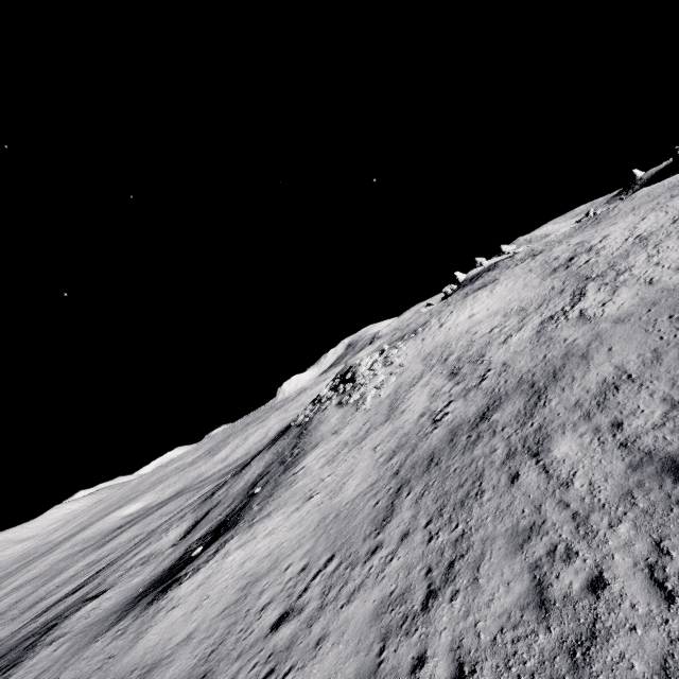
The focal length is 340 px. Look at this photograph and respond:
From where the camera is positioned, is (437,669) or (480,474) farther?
(480,474)

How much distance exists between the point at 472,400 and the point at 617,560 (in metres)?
10.6

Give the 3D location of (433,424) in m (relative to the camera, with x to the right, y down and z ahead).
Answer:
(4.91, 4.47, 17.75)

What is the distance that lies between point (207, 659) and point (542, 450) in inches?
529

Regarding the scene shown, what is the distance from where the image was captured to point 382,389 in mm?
27938

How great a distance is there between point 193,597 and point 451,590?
43.2 ft

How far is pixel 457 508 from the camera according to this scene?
11.2 meters

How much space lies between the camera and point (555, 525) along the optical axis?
8.60 metres

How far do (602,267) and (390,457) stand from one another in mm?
19387

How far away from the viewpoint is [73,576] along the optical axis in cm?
7362

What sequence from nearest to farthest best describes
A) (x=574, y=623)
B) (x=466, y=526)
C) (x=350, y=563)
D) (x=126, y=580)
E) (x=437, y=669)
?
(x=574, y=623), (x=437, y=669), (x=466, y=526), (x=350, y=563), (x=126, y=580)

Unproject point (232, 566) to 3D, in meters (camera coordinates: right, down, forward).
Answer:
(-5.18, 11.00, 16.48)

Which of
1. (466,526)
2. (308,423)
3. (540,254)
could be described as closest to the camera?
(466,526)

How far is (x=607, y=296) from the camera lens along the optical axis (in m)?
18.6

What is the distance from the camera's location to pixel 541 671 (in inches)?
241

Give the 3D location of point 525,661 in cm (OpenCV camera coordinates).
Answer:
(351, 607, 640)

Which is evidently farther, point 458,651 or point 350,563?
point 350,563

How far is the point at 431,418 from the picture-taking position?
60.9 ft

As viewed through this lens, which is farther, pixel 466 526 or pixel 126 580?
pixel 126 580

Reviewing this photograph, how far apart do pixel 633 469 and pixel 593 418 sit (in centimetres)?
271

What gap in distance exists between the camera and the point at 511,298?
92.3 ft

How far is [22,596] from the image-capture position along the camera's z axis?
7975cm

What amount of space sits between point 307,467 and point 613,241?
29203 mm
